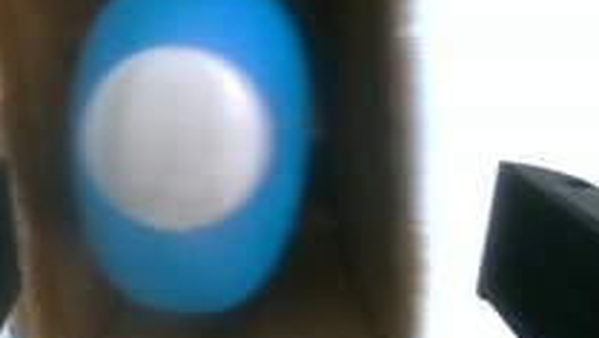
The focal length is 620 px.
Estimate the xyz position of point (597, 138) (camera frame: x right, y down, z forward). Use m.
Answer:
(0.136, -0.014, 0.316)

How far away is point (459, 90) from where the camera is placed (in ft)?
1.003

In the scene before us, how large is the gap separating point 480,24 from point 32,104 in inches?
8.45

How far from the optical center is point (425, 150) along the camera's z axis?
31.0cm

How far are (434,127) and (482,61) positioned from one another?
1.43 inches

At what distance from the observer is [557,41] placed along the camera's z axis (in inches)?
12.02

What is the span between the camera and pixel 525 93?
12.16 inches

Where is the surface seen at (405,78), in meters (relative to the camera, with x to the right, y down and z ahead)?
(0.022, -0.020, 0.141)

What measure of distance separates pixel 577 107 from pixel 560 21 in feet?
0.133

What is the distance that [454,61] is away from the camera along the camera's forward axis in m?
0.303

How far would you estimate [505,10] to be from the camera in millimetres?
300

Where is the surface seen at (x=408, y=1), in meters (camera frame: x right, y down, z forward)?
(0.022, -0.035, 0.135)

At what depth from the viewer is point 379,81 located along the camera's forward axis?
0.152 m

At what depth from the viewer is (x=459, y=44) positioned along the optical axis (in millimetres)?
301

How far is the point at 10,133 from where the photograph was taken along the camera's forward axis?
0.446 ft
